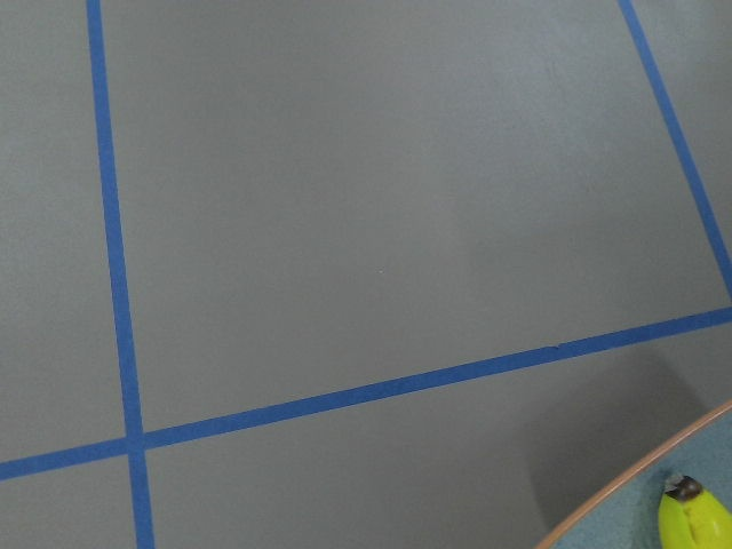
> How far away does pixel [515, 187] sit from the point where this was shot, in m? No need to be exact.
about 0.37 meters
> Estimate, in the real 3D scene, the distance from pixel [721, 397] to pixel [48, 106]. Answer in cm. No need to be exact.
about 49 centimeters
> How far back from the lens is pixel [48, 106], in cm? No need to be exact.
about 37 centimeters
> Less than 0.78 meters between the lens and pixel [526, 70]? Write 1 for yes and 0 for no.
1
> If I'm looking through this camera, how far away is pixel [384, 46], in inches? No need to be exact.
about 15 inches
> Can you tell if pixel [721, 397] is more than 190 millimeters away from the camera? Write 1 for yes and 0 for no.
1
